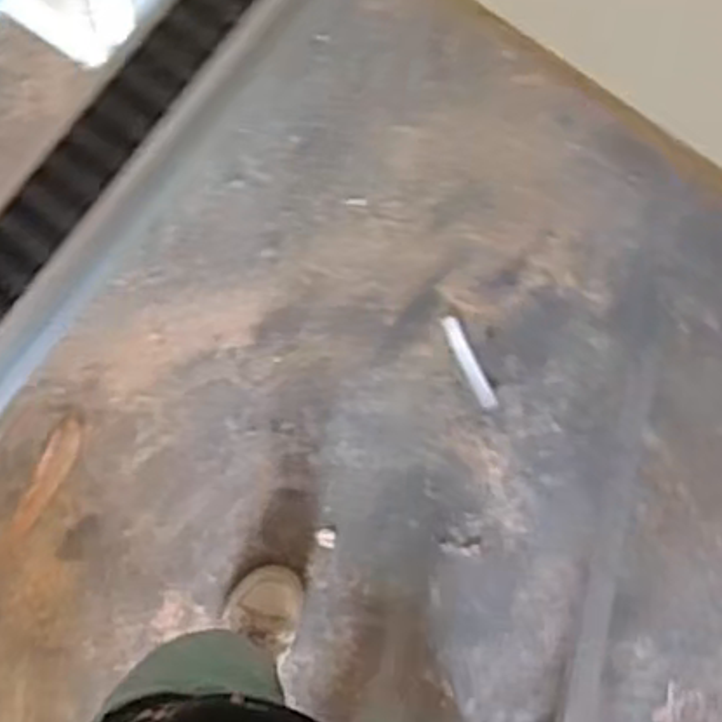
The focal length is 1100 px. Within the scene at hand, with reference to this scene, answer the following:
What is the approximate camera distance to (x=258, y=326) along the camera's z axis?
4.132 feet

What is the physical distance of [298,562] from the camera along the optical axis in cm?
124.9

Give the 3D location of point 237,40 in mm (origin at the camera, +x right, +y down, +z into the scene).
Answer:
(-56, -145, 504)

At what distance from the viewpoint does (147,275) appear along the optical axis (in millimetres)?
1249

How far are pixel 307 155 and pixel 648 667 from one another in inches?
27.79

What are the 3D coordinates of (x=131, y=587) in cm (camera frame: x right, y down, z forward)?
(-26.2, 25.8, 123.2)

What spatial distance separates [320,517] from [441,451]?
15.9 cm

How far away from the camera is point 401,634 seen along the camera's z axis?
124.5 centimetres

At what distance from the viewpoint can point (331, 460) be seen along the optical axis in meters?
1.255

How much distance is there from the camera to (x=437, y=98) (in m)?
1.297

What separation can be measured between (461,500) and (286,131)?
1.552 feet

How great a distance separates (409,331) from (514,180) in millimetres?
216

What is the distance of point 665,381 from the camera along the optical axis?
1.306 meters

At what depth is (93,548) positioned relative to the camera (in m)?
1.241

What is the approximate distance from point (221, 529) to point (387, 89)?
0.543 m

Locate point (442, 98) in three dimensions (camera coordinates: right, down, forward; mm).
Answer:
(94, -304, 1297)

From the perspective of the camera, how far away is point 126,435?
124.8 centimetres

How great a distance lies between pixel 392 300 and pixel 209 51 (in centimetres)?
78.2
